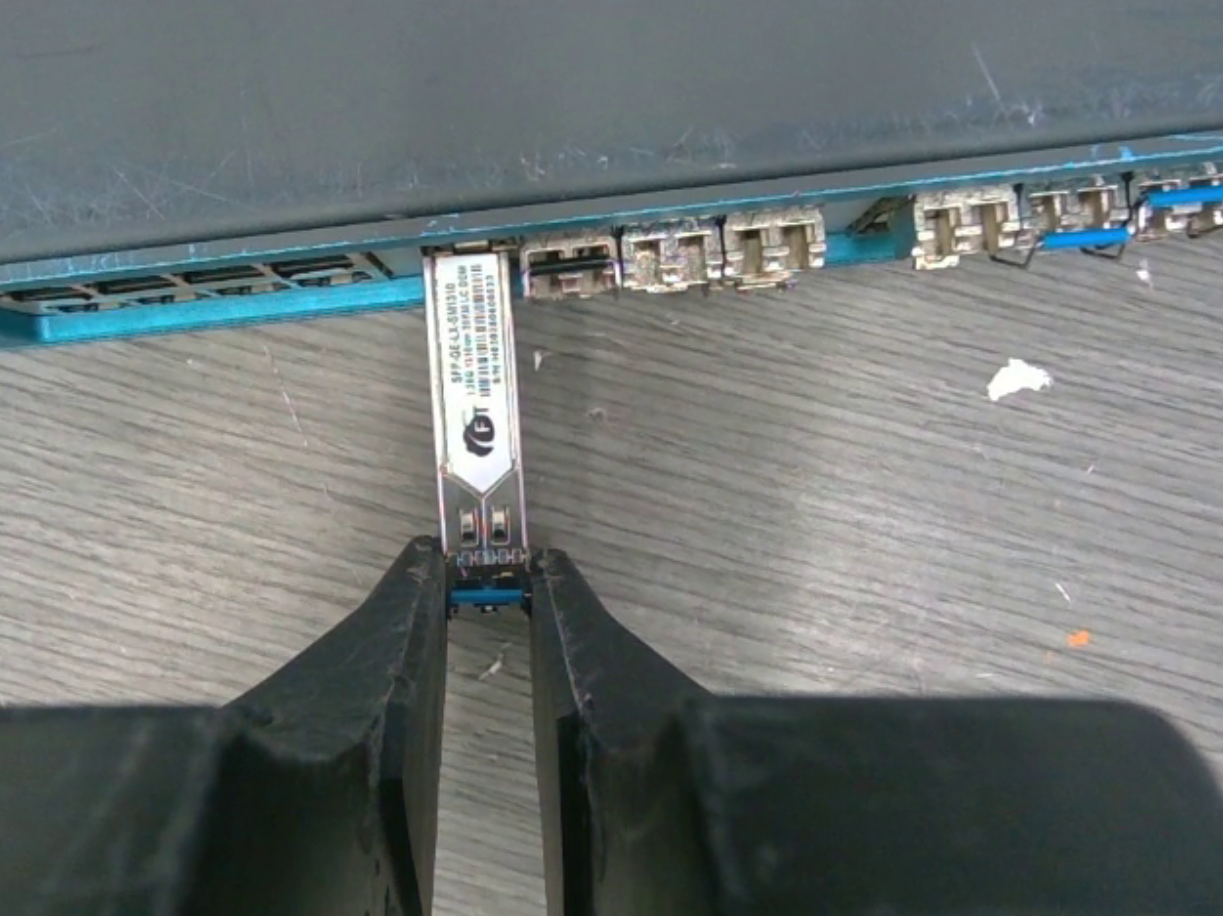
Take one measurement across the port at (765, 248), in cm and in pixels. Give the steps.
Real span ~ 1.4 cm
Edges: (723, 253), (826, 242)
Apparent span = sqrt((826 - 723)**2 + (253 - 242)**2) = 104 px
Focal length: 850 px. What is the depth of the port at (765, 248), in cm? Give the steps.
Depth = focal length * real span / apparent span = 850 * 1.4 / 104 = 11.4 cm
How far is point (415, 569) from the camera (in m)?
0.129
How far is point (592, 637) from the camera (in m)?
0.101
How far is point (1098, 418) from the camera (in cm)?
14.4
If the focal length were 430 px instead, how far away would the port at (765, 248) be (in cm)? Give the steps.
Depth = focal length * real span / apparent span = 430 * 1.4 / 104 = 5.8 cm
